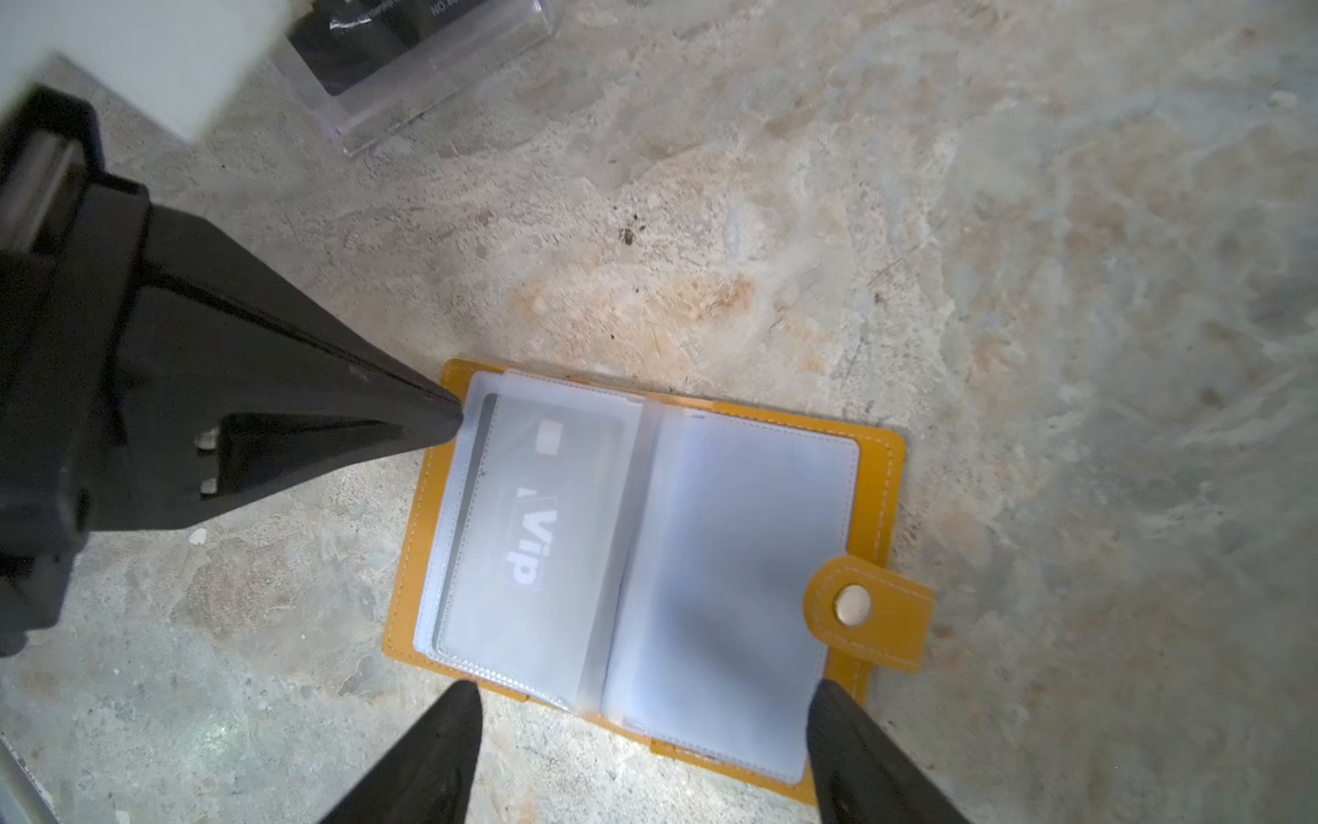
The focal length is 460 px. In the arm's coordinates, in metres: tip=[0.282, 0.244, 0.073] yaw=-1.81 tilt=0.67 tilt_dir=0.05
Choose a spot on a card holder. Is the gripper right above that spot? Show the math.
Card holder: pixel (881, 464)
Where the gripper would land: (668, 646)
Gap right in the image: about 0.066 m
Gap up in the image: about 0.051 m
Image right, in the arm's axes = (cos(yaw), sin(yaw)) = (cos(-1.81), sin(-1.81)) = (-0.237, -0.972)
Image up, in the arm's axes = (-sin(yaw), cos(yaw)) = (0.972, -0.237)
Move = gap right * image right + gap up * image up = 0.066 * (-0.237, -0.972) + 0.051 * (0.972, -0.237) = (0.034, -0.076) m
Goal = tip + move = (0.282, 0.244) + (0.034, -0.076) = (0.316, 0.168) m
Length of the move = sqrt(0.034^2 + (-0.076)^2) = 0.083 m
Lined up (within 0.02 m)? 0.083 >= 0.02, so no
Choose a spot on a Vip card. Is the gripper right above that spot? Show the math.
Vip card: pixel (543, 513)
Where the gripper would land: (668, 646)
Gap right in the image: about -0.041 m
Gap up in the image: about 0.040 m
Image right, in the arm's axes = (cos(yaw), sin(yaw)) = (cos(-1.81), sin(-1.81)) = (-0.237, -0.972)
Image up, in the arm's axes = (-sin(yaw), cos(yaw)) = (0.972, -0.237)
Move = gap right * image right + gap up * image up = -0.041 * (-0.237, -0.972) + 0.040 * (0.972, -0.237) = (0.049, 0.030) m
Goal = tip + move = (0.282, 0.244) + (0.049, 0.030) = (0.331, 0.274) m
Length of the move = sqrt(0.049^2 + 0.030^2) = 0.057 m
Lined up (within 0.02 m)? 0.057 >= 0.02, so no
